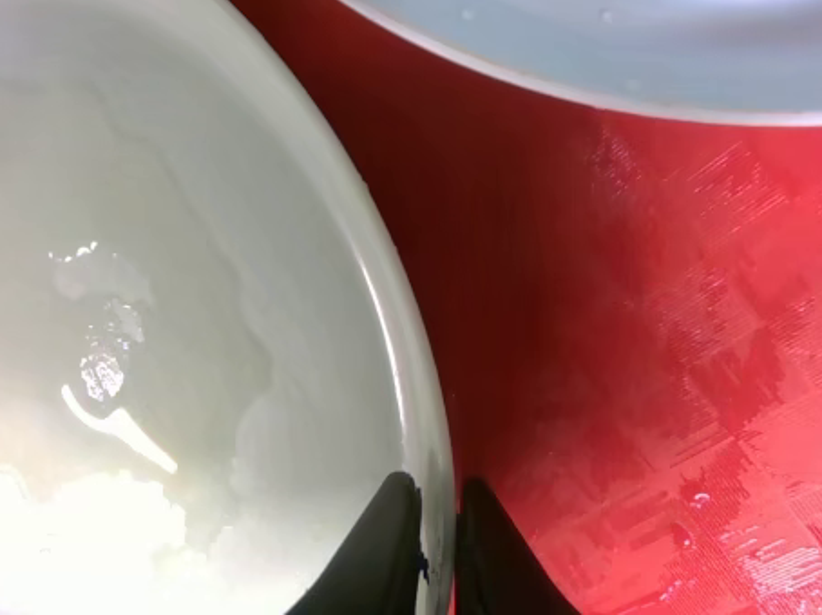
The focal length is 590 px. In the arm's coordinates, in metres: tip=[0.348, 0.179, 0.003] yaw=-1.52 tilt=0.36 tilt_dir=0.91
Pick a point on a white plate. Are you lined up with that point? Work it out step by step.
White plate: at (151, 398)
Where the gripper would land: (432, 500)
Error right in the picture: about -0.060 m
Error up in the picture: about 0.008 m
Picture right, in the arm's axes = (cos(yaw), sin(yaw)) = (cos(-1.52), sin(-1.52)) = (0.051, -0.999)
Picture up, in the arm's axes = (-sin(yaw), cos(yaw)) = (0.999, 0.051)
Move = error right * picture right + error up * picture up = -0.060 * (0.051, -0.999) + 0.008 * (0.999, 0.051) = (0.005, 0.060) m
New position = tip + move = (0.348, 0.179) + (0.005, 0.060) = (0.353, 0.239) m
Distance to move = sqrt(0.005^2 + 0.060^2) = 0.060 m
Lined up (within 0.02 m)? 0.060 >= 0.02, so no
